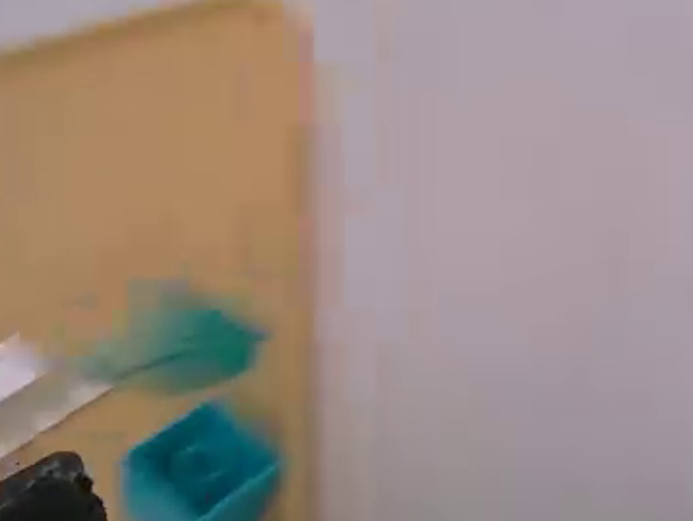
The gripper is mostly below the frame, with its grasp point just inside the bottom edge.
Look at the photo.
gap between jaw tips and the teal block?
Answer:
I'd put it at 0.134 m.
